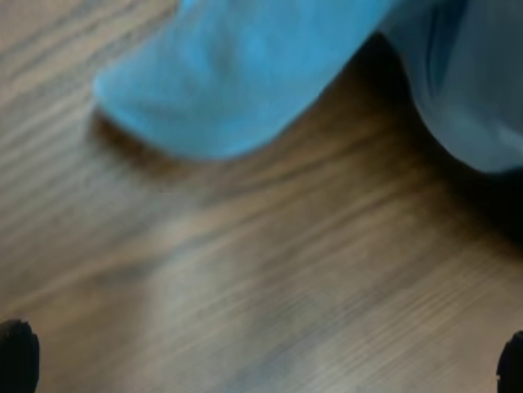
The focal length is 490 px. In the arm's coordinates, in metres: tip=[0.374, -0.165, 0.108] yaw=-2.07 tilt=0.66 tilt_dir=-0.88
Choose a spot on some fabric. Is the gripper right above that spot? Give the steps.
Fabric: pixel (205, 100)
Where the gripper would land: (194, 294)
Error right in the picture ≈ -0.003 m
Error up in the picture ≈ 0.074 m
Picture right, in the arm's axes = (cos(yaw), sin(yaw)) = (cos(-2.07), sin(-2.07)) = (-0.479, -0.878)
Picture up, in the arm's axes = (-sin(yaw), cos(yaw)) = (0.878, -0.479)
Move = error right * picture right + error up * picture up = -0.003 * (-0.479, -0.878) + 0.074 * (0.878, -0.479) = (0.066, -0.033) m
Goal = tip + move = (0.374, -0.165) + (0.066, -0.033) = (0.440, -0.198) m
Distance to move = sqrt(0.066^2 + (-0.033)^2) = 0.074 m
Lined up (within 0.02 m)? 0.074 >= 0.02, so no
